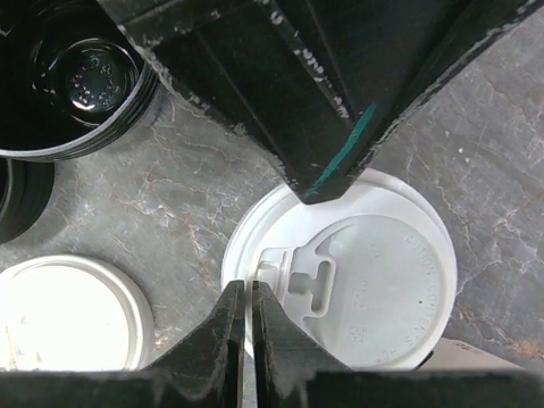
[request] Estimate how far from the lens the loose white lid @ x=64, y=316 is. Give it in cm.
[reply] It's 22.5 cm away.
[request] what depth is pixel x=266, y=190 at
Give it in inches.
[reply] Close to 10.3 in.
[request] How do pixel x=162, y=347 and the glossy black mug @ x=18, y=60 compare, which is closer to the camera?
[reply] Pixel x=162, y=347 is closer to the camera.
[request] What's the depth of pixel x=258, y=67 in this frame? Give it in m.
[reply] Around 0.090 m.
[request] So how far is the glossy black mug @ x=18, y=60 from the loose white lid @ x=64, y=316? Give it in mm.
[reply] Just about 127 mm.
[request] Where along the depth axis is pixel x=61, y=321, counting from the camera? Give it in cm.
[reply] Maybe 22.5 cm.
